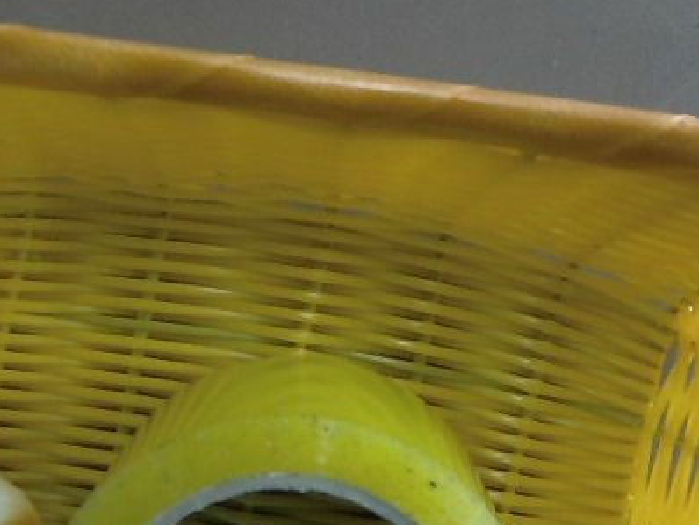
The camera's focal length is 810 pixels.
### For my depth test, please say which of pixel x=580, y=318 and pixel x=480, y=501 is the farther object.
The more distant is pixel x=580, y=318.

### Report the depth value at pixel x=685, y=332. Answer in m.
It's 0.217 metres away.

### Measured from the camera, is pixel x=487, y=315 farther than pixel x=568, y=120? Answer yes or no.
Yes.

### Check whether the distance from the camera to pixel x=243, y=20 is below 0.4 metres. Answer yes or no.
Yes.

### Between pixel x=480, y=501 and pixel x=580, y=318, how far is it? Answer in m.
Best guess: 0.067 metres.

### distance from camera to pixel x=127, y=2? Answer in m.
Roughly 0.219 metres from the viewpoint.

